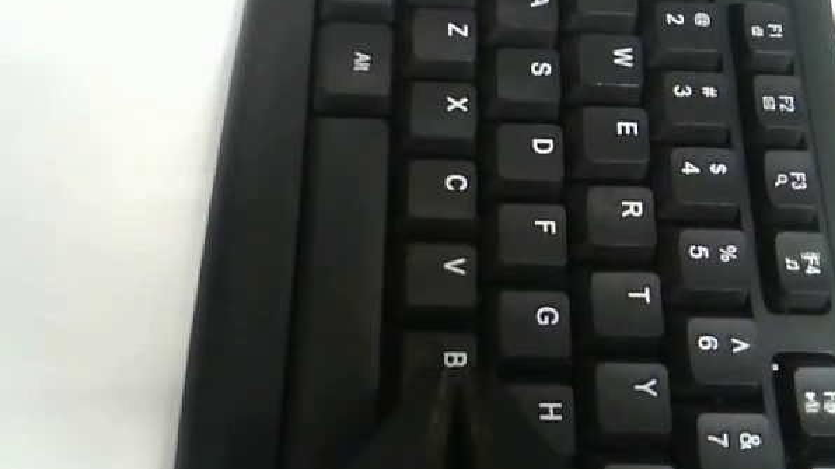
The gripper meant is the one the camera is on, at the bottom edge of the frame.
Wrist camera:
Which direction and how far sideways to align the fingertips with the keyboard @ column 562, row 172? I need it in centimeters.
2.4 cm right
how much further does the gripper need to advance to be level with the keyboard @ column 562, row 172
I need it in centimeters.
approx. 4.5 cm
